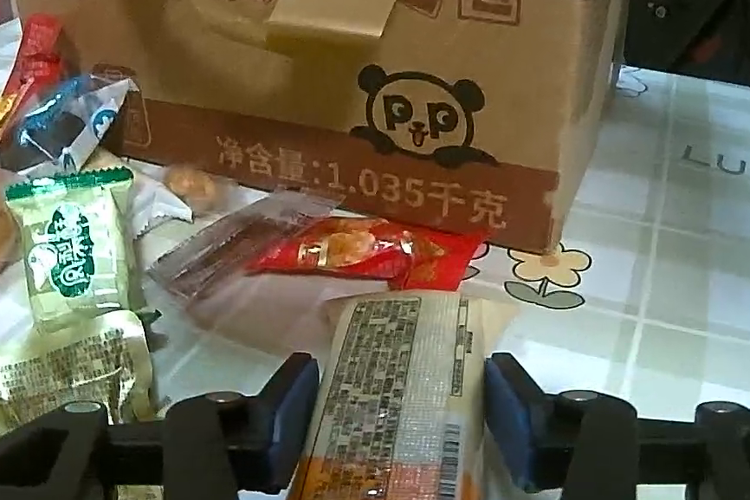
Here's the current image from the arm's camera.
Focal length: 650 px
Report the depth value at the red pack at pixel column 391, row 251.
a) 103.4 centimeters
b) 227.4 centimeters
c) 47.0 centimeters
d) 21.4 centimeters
d)

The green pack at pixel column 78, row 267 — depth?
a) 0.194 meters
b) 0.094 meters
a)

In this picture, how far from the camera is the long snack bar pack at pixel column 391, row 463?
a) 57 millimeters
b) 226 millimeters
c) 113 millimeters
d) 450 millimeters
c)

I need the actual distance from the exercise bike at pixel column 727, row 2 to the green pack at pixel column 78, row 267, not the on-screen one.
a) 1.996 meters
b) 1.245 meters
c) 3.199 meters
b)

